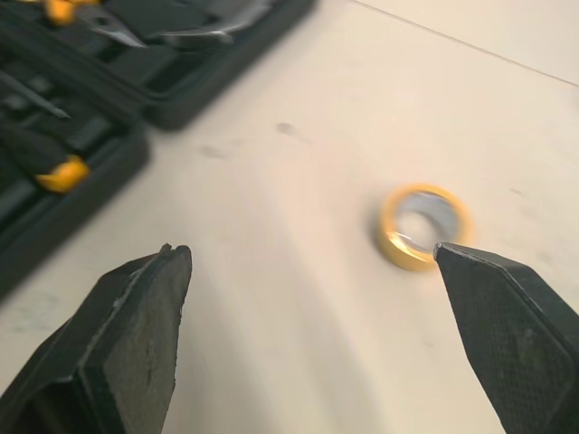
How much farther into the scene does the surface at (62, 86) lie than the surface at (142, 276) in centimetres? 16.3 centimeters
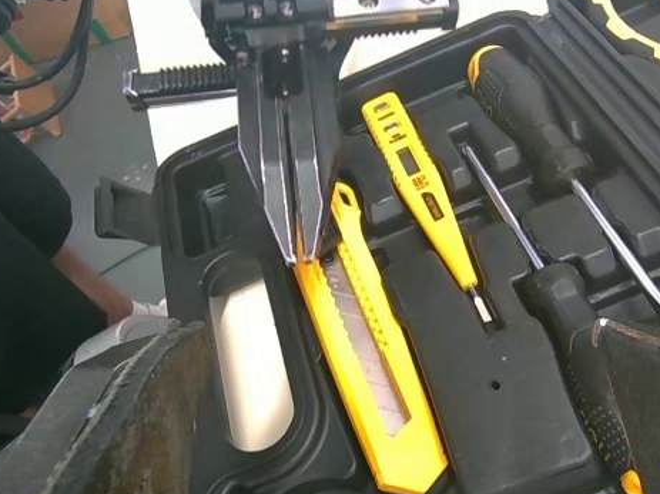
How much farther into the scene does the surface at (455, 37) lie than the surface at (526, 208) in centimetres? 4.7 centimeters
